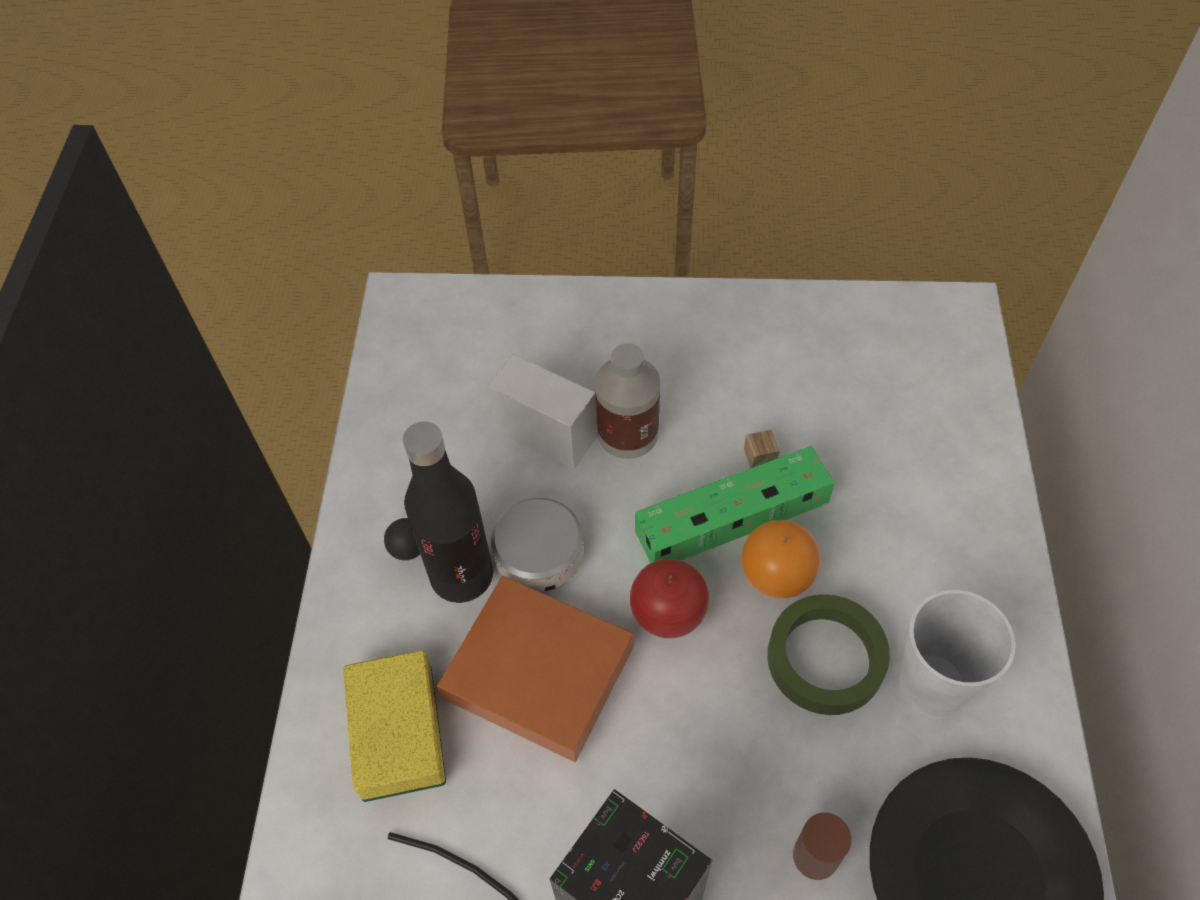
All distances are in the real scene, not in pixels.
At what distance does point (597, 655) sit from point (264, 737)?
0.877 metres

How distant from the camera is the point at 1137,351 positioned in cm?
106.4

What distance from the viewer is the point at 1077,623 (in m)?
1.196

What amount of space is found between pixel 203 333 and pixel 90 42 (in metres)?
1.021

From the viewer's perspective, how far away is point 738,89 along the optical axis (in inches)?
101.15

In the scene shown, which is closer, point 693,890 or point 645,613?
point 693,890

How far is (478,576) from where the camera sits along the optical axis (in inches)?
39.51

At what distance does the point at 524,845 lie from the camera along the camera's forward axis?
91.0 centimetres

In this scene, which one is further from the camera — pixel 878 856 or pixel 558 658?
pixel 558 658

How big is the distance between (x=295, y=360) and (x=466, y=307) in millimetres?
1052

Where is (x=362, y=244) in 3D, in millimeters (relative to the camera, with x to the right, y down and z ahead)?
(-497, -430, 2335)

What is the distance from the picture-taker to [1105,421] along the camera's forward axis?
3.725ft

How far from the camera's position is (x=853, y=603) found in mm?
993

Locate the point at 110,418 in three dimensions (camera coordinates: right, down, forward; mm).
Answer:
(-506, -33, 1154)

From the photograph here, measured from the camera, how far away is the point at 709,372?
1165 mm

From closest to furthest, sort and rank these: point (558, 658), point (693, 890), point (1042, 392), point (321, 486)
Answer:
1. point (693, 890)
2. point (558, 658)
3. point (1042, 392)
4. point (321, 486)

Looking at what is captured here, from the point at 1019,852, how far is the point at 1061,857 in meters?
0.031
